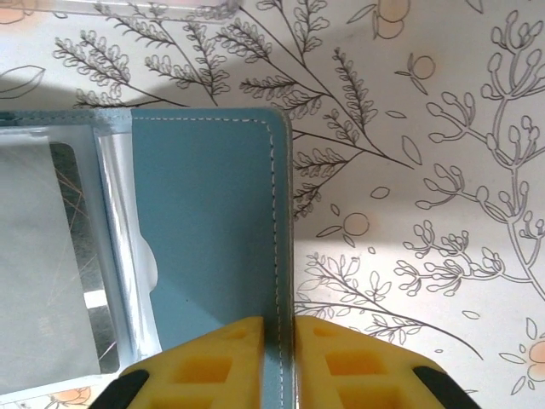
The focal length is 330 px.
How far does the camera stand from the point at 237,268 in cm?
10.4

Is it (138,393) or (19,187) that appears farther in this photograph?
(19,187)

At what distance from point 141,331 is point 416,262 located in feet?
0.356

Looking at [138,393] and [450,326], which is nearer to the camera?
[138,393]

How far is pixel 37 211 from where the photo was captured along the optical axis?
112 mm

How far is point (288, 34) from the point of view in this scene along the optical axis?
0.333 feet

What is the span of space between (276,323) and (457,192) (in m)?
0.075

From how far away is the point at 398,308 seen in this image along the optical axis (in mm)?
127

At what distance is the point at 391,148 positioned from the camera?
11.0 centimetres

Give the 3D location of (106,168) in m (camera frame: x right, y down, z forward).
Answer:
(-0.057, -0.012, 0.111)

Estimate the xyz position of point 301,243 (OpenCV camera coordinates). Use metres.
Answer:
(0.010, 0.014, 0.122)

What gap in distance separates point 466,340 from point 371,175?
78mm

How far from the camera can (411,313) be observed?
0.128 m

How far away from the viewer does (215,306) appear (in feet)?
0.363

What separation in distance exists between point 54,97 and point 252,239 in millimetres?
82

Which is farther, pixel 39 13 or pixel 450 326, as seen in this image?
pixel 450 326

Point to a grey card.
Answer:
(43, 273)

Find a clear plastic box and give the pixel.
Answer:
[146, 8]

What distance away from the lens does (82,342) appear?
12.9 cm
